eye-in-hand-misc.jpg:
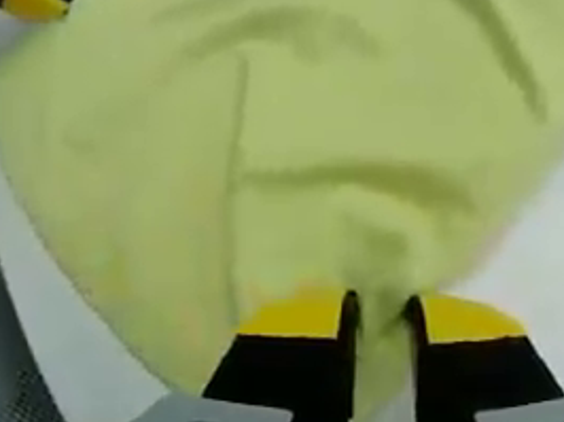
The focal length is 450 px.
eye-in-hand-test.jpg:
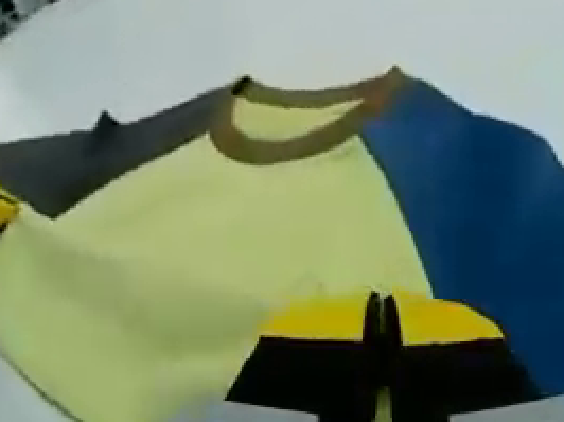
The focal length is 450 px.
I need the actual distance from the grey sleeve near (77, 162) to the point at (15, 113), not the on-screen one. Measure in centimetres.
31.4 cm.
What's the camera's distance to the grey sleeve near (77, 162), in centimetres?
36.6 cm.
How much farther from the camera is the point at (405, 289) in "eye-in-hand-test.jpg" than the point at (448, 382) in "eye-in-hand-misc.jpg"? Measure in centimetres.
9.0 cm.
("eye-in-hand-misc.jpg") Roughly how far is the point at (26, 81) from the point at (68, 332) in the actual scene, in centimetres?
16.0 cm.
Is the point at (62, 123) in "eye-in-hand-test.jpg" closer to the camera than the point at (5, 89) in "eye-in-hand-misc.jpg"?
No.
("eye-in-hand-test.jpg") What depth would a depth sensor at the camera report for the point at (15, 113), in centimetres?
57.4 cm.
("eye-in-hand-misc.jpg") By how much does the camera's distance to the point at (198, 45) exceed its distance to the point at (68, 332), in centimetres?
4.0 cm.
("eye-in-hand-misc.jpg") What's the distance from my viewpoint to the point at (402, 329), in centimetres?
12.2 cm.
